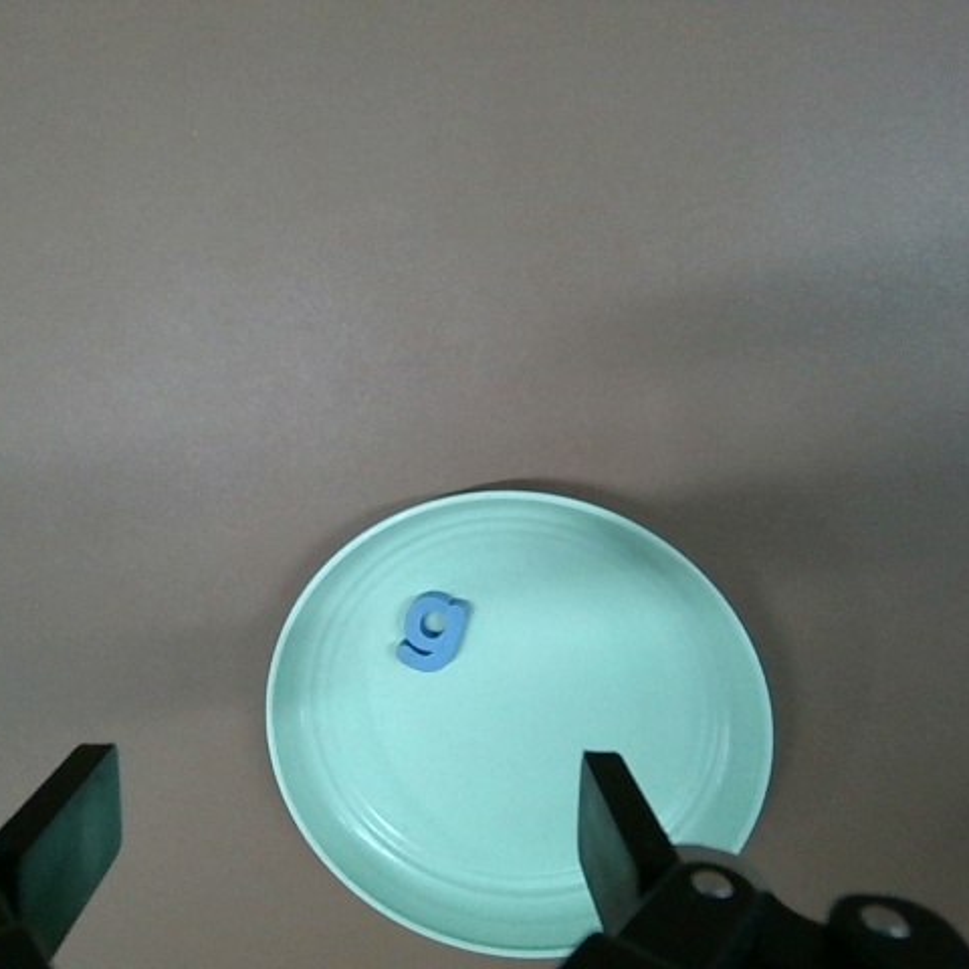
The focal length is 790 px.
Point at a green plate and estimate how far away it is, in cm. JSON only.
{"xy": [426, 782], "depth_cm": 34.5}
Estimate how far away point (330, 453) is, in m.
0.331
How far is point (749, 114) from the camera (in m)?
0.284
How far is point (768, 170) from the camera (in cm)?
28.6
